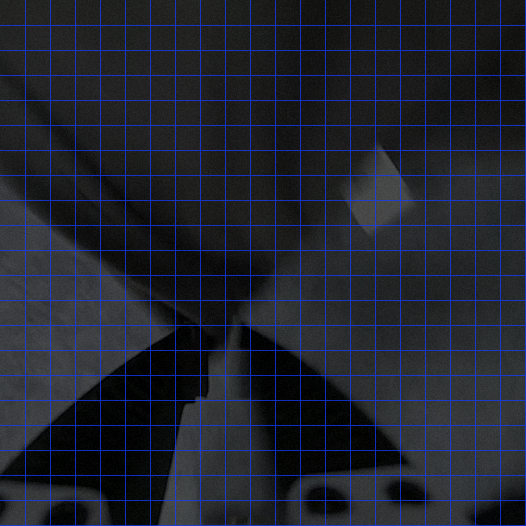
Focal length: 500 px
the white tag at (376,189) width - 1.9 centimetres
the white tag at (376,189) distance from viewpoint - 16.0 centimetres
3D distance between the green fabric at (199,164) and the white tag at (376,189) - 5.8 centimetres
